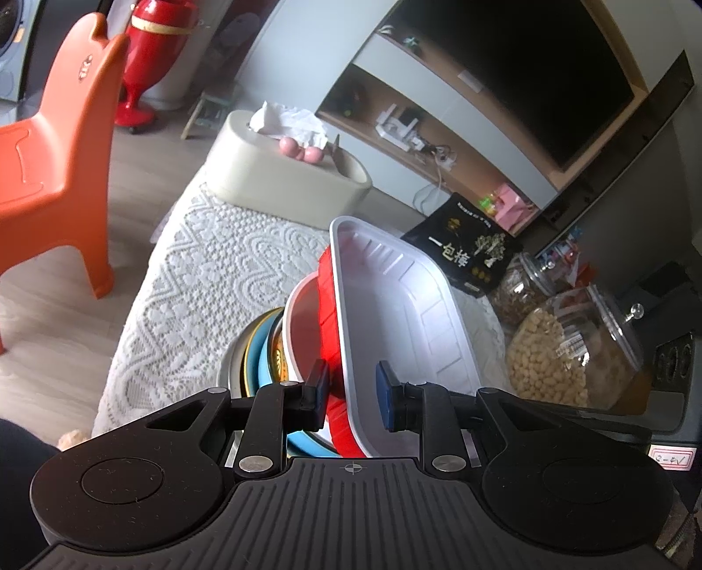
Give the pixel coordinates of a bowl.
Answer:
(303, 333)

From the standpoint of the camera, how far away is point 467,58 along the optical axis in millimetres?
1417

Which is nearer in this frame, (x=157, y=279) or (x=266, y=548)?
(x=266, y=548)

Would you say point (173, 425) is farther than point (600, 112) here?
No

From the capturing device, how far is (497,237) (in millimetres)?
624

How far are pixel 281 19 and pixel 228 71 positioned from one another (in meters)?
0.399

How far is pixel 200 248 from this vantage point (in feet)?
1.170

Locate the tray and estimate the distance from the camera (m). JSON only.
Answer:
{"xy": [395, 315], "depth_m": 0.242}

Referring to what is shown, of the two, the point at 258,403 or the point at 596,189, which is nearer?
the point at 258,403

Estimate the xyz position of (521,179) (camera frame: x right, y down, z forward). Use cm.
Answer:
(112.4, -72.2, 190.4)

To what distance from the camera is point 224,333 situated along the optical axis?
31.1 cm

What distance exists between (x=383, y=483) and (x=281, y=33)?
1.658 metres

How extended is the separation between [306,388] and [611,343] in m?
0.610

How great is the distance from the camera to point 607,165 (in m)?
1.868

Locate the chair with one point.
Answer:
(52, 144)

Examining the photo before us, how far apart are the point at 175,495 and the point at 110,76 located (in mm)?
536

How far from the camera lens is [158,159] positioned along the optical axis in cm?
98.2

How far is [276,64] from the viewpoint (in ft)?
4.140

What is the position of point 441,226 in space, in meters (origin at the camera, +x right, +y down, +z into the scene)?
(0.164, -0.115, 0.588)

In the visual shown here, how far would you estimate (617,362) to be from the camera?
0.453 metres
